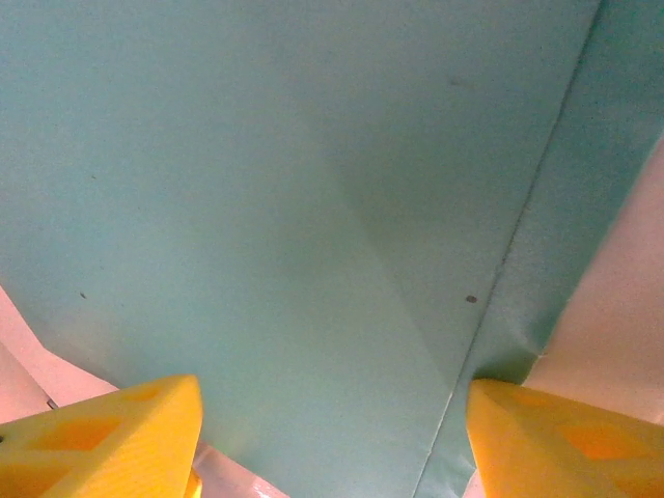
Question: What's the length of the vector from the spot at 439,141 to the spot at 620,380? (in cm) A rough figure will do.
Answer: I'd say 5 cm.

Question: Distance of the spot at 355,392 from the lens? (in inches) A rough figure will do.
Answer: It's 5 in away.

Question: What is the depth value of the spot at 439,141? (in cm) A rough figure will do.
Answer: It's 7 cm away.

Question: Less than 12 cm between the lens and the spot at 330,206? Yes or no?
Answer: yes

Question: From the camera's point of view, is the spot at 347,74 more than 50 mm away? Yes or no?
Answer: yes

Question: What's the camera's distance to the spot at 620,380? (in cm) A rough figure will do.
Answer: 7 cm from the camera.

